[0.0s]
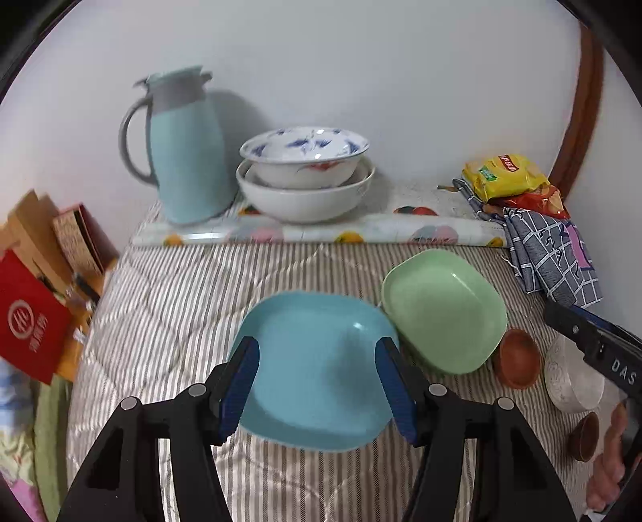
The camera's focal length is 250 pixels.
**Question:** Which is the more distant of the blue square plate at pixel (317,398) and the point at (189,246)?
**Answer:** point at (189,246)

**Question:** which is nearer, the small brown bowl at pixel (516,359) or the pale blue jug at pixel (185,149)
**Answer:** small brown bowl

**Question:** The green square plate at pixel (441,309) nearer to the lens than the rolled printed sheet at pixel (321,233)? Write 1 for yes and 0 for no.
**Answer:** 1

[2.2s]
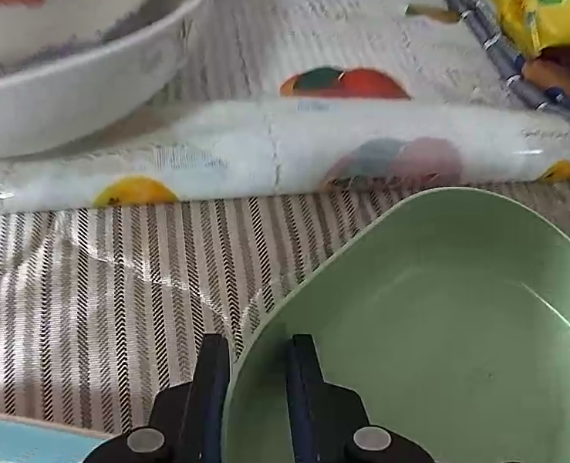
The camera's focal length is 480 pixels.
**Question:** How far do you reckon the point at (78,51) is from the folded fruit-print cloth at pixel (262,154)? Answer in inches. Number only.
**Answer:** 3.6

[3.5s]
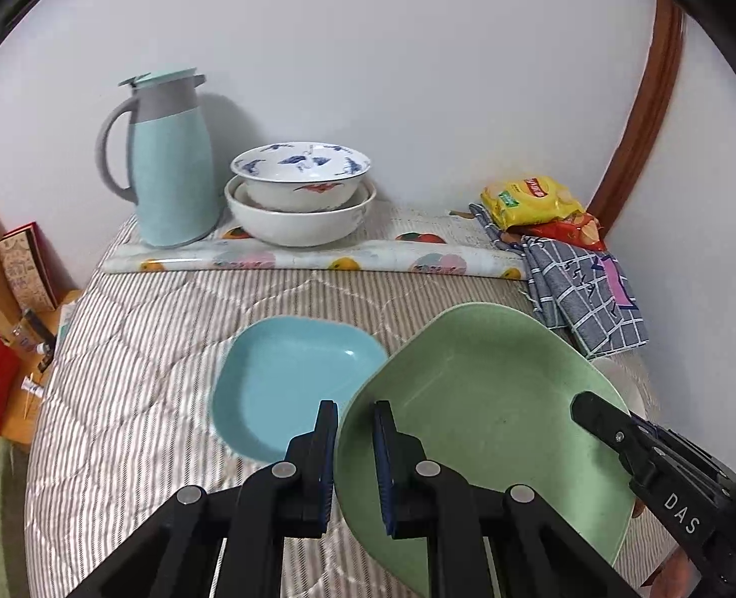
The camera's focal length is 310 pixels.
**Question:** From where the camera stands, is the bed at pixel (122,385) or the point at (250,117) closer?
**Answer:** bed at pixel (122,385)

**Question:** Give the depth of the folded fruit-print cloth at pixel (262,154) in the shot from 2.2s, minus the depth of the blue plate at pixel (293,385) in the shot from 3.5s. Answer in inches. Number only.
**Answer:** -2.0

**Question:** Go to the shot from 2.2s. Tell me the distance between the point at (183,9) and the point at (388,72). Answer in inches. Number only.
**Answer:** 6.6

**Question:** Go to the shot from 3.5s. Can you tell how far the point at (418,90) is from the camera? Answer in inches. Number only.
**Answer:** 15.9

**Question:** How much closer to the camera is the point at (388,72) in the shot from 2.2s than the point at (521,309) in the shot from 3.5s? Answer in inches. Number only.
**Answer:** 4.1

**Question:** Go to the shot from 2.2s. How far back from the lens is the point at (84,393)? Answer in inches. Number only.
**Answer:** 6.5

